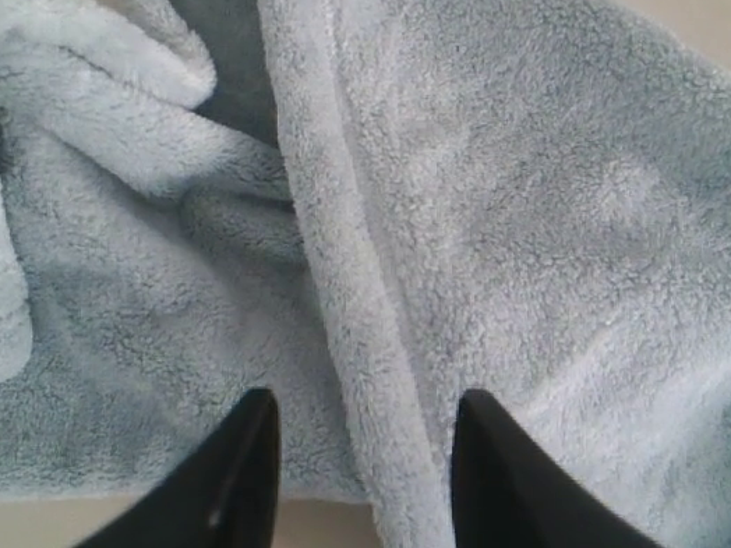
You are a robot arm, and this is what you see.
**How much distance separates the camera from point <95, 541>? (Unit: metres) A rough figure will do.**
Approximately 0.07 m

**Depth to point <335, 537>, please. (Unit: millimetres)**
Approximately 226 mm

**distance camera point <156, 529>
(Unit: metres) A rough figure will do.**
Approximately 0.07 m

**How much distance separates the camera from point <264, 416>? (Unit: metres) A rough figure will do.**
Approximately 0.10 m

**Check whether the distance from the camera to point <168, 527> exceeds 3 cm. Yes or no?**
Yes

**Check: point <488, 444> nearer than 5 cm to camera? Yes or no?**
No

